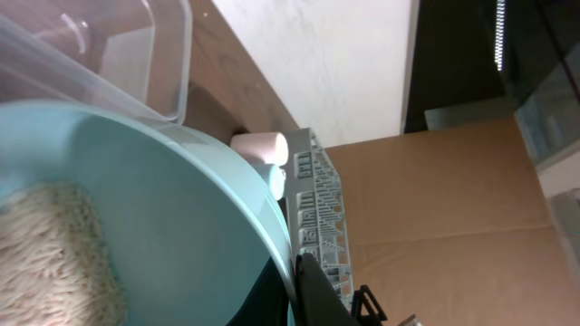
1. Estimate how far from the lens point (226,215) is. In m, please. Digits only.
0.117
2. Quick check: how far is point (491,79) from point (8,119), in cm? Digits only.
121.7
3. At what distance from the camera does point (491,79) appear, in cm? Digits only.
99.3
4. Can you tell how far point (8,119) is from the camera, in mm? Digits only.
84
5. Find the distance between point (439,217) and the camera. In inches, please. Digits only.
42.6
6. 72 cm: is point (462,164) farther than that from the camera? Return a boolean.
True
